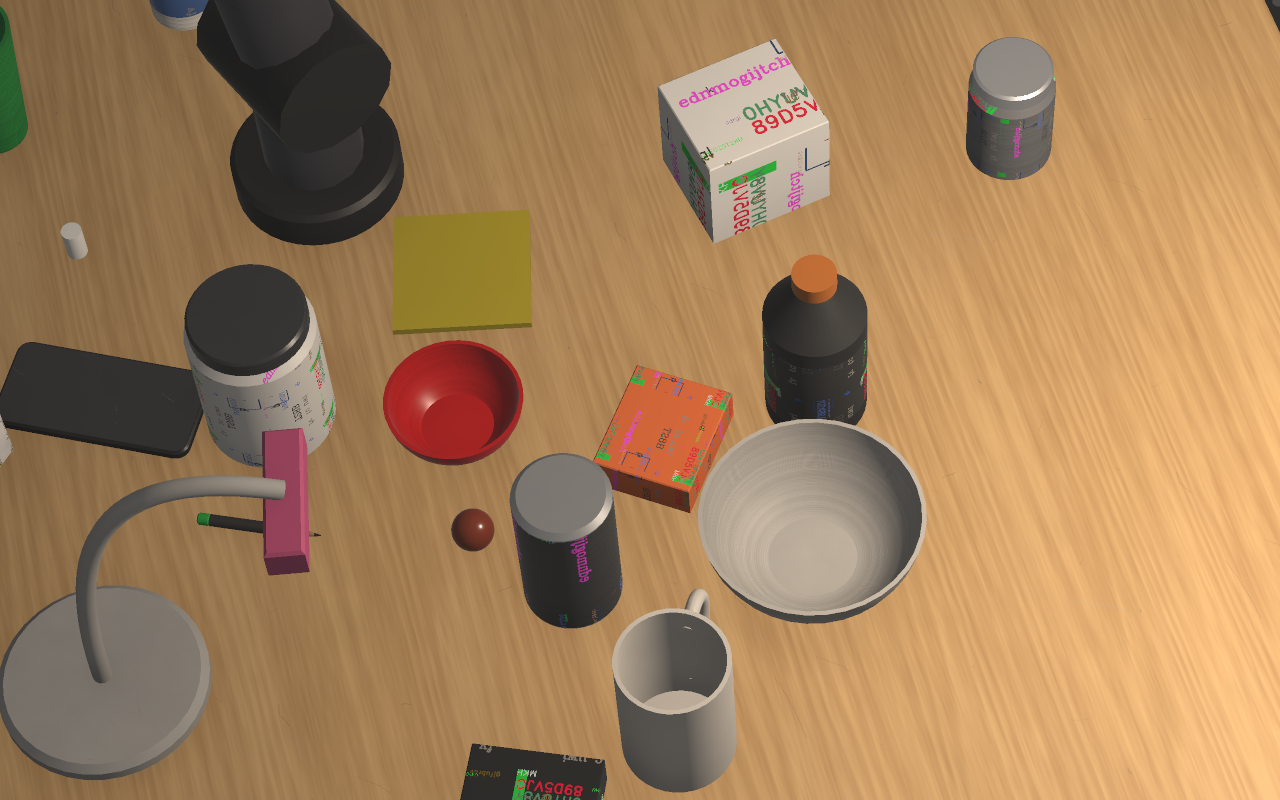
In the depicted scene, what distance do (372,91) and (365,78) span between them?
1.8cm

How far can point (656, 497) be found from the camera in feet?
7.672

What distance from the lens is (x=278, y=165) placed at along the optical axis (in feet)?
8.024

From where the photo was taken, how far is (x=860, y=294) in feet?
7.541

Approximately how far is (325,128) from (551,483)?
0.330 meters

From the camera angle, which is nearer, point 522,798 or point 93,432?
point 522,798

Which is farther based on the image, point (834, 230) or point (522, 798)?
point (834, 230)

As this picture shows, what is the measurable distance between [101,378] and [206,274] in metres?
0.113

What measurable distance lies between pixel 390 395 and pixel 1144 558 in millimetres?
520

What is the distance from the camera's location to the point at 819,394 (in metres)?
2.315

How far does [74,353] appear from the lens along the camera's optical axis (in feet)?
7.958

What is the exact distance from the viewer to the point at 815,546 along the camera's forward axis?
2.316m

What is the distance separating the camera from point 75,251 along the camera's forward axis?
2.471 metres

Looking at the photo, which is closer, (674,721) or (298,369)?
(674,721)

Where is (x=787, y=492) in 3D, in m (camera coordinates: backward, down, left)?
(-2.330, 0.062, -0.099)

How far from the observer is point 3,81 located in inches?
97.18

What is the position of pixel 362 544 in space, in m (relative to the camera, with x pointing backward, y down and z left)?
(-2.340, 0.097, 0.187)

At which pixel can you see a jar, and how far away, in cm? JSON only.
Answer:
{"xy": [1010, 108], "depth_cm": 240.2}
